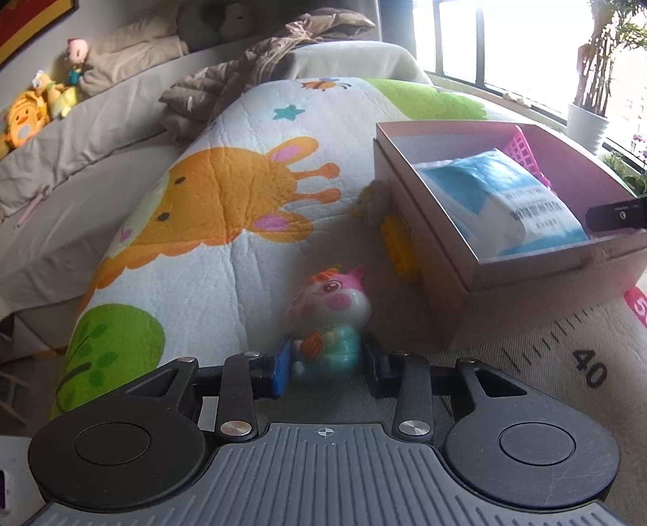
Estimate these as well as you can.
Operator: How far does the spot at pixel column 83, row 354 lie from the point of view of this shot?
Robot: around 0.181 m
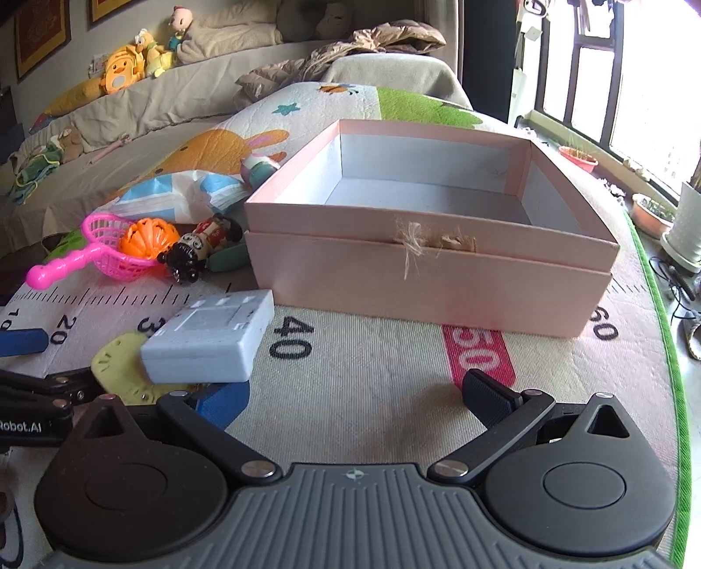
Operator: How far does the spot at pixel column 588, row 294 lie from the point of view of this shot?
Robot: around 0.145 m
